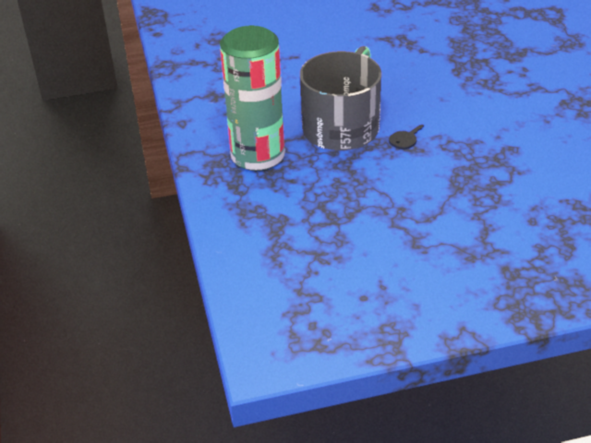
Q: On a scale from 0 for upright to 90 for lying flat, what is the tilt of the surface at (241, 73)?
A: 0°
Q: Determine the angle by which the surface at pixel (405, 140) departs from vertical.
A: 90°
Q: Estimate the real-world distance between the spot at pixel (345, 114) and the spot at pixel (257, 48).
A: 12.3 cm
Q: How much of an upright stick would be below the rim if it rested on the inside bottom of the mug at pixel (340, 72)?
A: 6.0 cm
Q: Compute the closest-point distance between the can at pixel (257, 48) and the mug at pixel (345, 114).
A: 2.8 cm
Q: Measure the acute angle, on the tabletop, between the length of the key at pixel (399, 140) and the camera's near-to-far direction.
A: 46°
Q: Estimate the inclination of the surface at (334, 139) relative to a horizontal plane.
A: 89°
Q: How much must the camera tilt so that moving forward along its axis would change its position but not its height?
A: 42°
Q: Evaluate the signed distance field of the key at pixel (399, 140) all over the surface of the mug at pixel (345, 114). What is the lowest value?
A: 1.4 cm
